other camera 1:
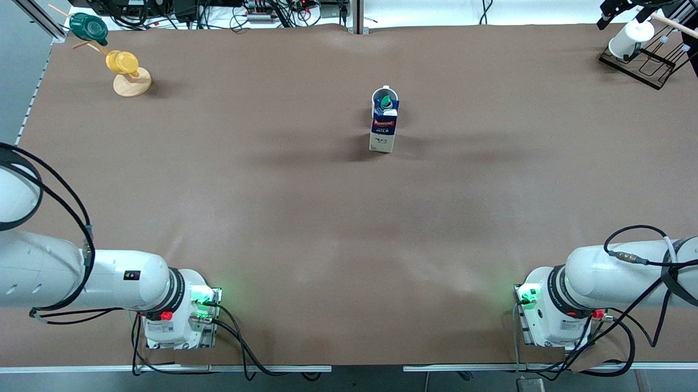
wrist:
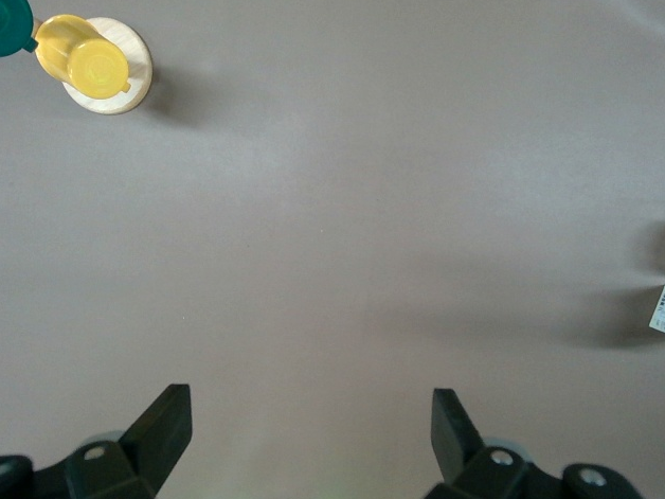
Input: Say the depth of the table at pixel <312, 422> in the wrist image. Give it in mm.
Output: 668 mm
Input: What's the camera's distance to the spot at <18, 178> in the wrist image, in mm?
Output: 630 mm
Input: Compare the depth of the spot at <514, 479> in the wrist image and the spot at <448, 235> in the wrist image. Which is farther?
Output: The spot at <448, 235> in the wrist image
